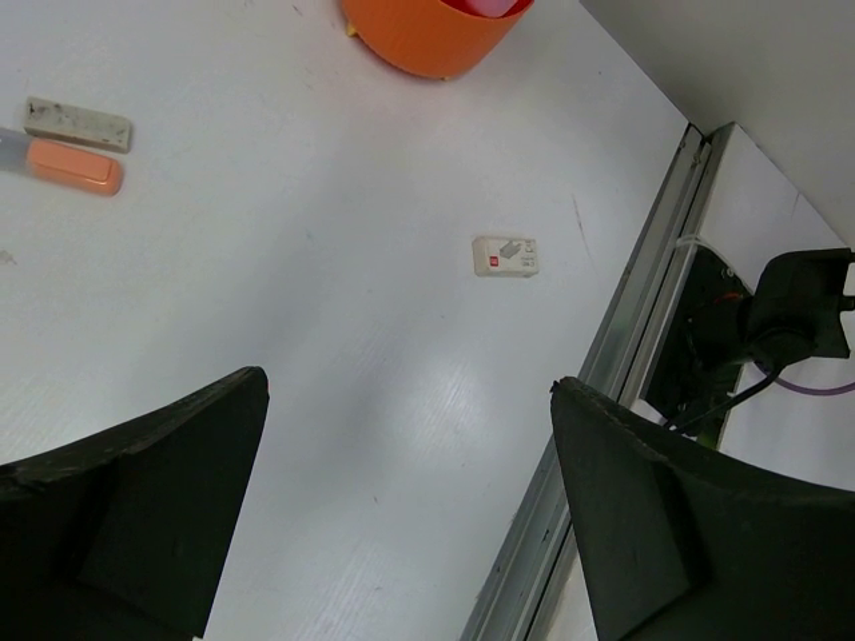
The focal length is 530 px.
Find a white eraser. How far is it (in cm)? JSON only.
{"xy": [500, 254], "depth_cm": 43.4}
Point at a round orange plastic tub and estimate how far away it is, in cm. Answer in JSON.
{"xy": [429, 39], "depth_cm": 37.9}
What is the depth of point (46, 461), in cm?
8.2
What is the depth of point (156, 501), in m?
0.092
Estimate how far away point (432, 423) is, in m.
0.396
